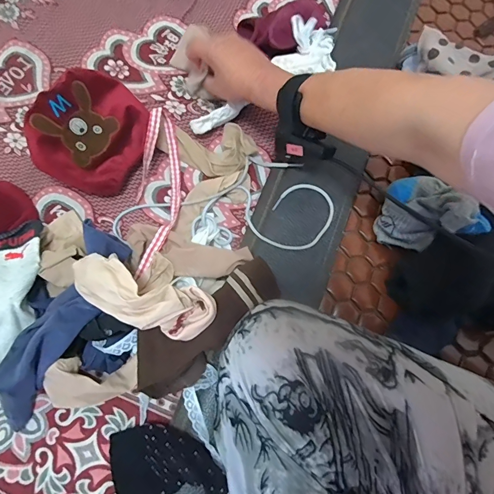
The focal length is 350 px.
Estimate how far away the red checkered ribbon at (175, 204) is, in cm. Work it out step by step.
Edges: (151, 110), (149, 266)
True size ≈ 19.8 cm
Size in pixels = √((151 − 149)² + (266 − 110)²) = 156 px
Distance = focal length × true size ÷ size in pixels = 350 × 19.8 ÷ 156 = 44.4 cm
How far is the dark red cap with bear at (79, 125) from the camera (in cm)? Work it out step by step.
Edges: (35, 100), (140, 160)
True size ≈ 15.7 cm
Size in pixels = √((140 − 35)² + (160 − 100)²) = 121 px
Distance = focal length × true size ÷ size in pixels = 350 × 15.7 ÷ 121 = 45.4 cm
